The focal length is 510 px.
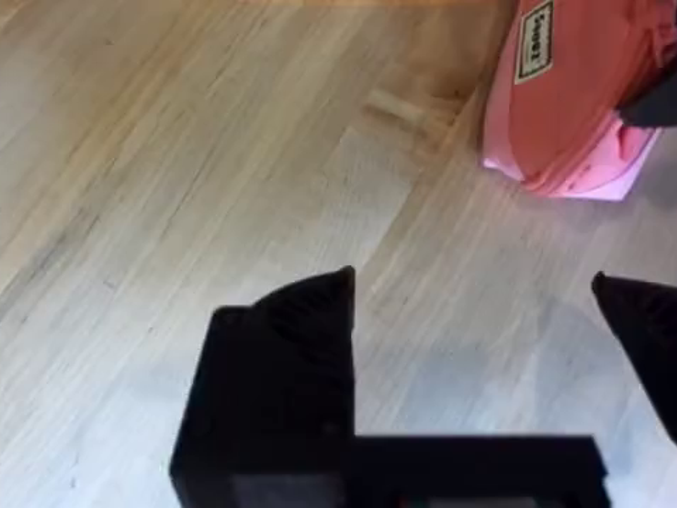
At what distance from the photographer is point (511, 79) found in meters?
0.251

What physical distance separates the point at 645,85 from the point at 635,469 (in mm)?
171

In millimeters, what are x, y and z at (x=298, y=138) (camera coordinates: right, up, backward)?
(-21, 60, -270)

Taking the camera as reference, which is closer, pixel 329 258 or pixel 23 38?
pixel 329 258

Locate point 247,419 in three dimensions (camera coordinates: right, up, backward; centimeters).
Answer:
(-2.1, -3.8, -11.7)

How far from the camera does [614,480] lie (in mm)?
231

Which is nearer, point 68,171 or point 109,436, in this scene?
point 109,436

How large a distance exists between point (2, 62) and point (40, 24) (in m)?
0.029

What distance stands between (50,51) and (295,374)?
0.247 meters

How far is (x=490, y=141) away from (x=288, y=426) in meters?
0.192

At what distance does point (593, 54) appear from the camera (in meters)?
0.209

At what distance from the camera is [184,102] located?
27.3cm

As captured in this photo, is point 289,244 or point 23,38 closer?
point 289,244

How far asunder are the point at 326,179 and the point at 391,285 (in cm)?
6.4

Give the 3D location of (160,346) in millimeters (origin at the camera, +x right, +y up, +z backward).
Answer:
(-83, -43, -243)

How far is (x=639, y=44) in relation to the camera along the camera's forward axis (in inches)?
7.21

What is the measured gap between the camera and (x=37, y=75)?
0.275 m

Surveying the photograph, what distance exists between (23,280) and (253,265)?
0.354ft

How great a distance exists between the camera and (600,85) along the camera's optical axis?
0.668ft

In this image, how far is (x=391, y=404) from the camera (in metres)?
0.238

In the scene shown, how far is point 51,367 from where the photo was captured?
9.45 inches
